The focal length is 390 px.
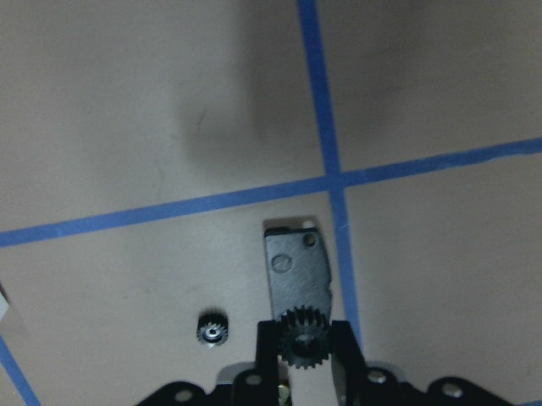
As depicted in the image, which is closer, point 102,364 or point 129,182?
point 129,182

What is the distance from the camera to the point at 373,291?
0.28m

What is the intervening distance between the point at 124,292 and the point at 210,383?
0.10 meters

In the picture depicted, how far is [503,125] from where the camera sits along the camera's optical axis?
0.777 ft

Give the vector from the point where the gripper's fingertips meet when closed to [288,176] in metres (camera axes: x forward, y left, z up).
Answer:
(0.077, 0.003, 0.075)

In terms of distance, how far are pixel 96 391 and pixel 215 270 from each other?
135mm

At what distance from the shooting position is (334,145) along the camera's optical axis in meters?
0.23

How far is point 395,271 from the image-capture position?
0.27m

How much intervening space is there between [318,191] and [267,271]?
62 millimetres

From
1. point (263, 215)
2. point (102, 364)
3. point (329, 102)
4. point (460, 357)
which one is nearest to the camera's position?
point (329, 102)

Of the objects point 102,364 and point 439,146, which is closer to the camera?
point 439,146

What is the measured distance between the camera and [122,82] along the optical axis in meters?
0.21

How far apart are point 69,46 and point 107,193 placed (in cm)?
8.1

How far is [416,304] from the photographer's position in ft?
0.93

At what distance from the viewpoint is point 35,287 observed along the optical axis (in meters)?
0.25

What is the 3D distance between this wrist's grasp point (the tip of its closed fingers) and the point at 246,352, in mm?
140

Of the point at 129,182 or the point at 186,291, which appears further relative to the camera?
the point at 186,291

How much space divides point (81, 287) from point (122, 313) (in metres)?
0.03

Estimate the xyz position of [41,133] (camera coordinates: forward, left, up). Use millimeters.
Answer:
(215, 128, 39)

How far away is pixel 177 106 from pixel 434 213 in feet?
0.57

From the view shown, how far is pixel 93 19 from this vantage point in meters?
0.20

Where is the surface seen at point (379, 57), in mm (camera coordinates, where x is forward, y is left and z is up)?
(216, -59, 81)

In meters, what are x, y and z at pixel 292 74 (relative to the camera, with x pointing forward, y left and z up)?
(0.216, -0.011, 0.071)

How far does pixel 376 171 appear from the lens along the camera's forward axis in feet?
0.79

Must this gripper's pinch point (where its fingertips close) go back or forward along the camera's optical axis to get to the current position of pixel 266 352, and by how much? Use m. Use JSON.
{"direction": "back", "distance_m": 0.029}

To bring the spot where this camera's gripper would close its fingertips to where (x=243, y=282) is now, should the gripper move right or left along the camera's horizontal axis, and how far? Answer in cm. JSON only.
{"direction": "left", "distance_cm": 3.2}

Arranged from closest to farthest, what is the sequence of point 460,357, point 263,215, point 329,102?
1. point 329,102
2. point 263,215
3. point 460,357
